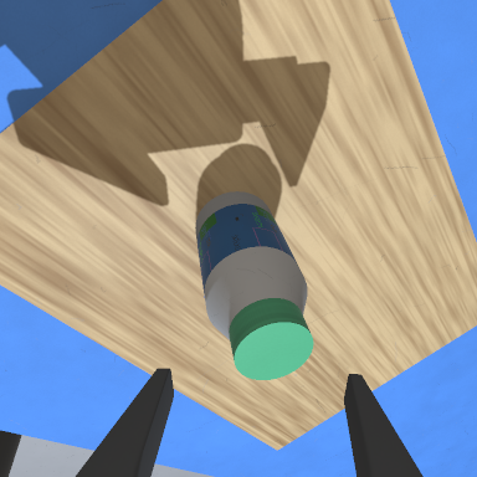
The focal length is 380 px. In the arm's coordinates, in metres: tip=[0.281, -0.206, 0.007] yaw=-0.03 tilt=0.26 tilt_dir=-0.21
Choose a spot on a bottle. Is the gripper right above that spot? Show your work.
Bottle: pixel (252, 286)
Going straight down, the gripper lands at: (255, 368)
Offset right in the picture ≈ 0.002 m
Offset up in the picture ≈ 0.024 m
Picture right, in the arm's axes = (cos(yaw), sin(yaw)) = (cos(-0.03), sin(-0.03)) = (1.000, -0.030)
Picture up, in the arm's axes = (-sin(yaw), cos(yaw)) = (0.030, 1.000)
Move = offset right × picture right + offset up × picture up = 0.002 × (1.000, -0.030) + 0.024 × (0.030, 1.000) = (0.003, 0.024) m
Target = tip + move = (0.281, -0.206) + (0.003, 0.024) = (0.284, -0.182) m
Distance to move = √(0.003² + 0.024²) = 0.024 m
Lined up (within 0.02 m)? 0.024 ≥ 0.02, so no
